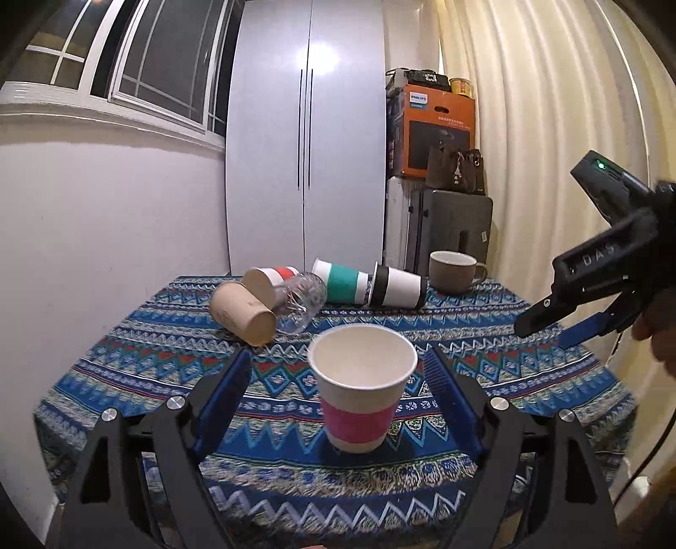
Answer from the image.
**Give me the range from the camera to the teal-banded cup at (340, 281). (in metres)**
About 0.425 metres from the camera.

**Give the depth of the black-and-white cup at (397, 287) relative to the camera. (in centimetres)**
Close to 41.2 centimetres.

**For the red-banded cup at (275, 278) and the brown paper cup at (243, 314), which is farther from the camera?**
The red-banded cup, I'd say.

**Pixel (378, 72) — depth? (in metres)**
Looks like 1.243 metres.

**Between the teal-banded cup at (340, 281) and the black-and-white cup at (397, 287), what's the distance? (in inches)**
Somewhere around 3.6 inches.

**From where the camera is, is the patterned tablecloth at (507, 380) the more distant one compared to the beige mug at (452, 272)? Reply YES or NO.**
NO

